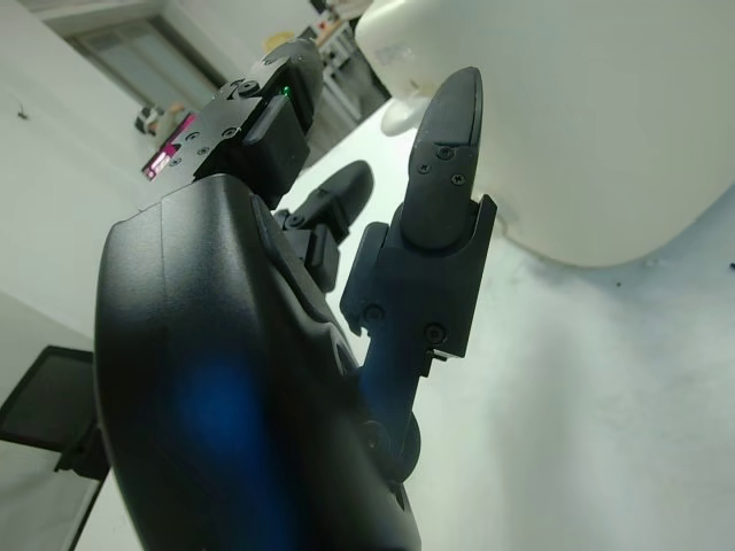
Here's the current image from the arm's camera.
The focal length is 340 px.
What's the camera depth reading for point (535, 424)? 16.0 cm
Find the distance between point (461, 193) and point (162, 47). 397.2 cm
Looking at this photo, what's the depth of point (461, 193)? 8.2 cm
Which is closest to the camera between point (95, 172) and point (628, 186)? point (628, 186)
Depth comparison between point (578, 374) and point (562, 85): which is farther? point (578, 374)
